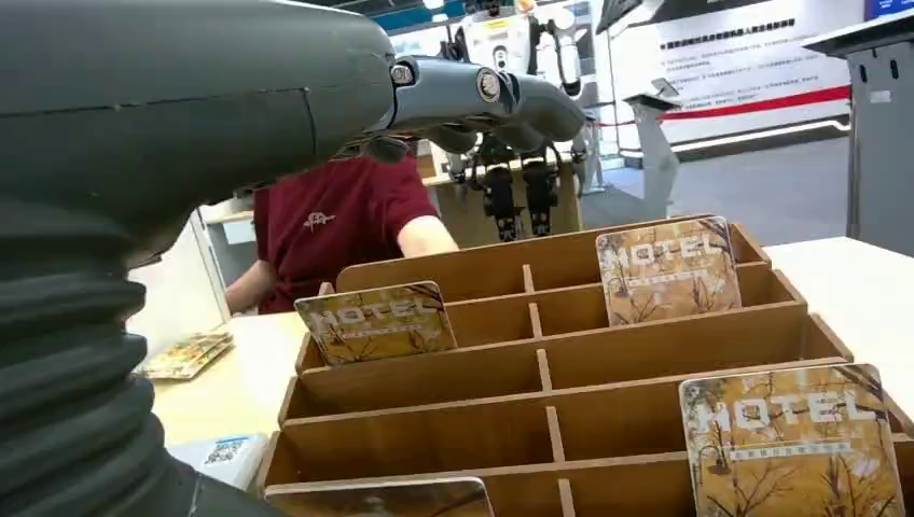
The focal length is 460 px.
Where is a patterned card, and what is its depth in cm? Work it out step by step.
Position in the image: (375, 323)
Edges: (312, 332), (447, 314)
Size in pixels = √((447 - 312)² + (332 - 314)²) = 136 px
Actual size ≈ 5.1 cm
Depth = focal length × actual size / size in pixels = 460 × 5.1 / 136 = 17.2 cm
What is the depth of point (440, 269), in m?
0.214
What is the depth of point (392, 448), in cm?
15.8
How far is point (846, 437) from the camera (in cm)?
11.9
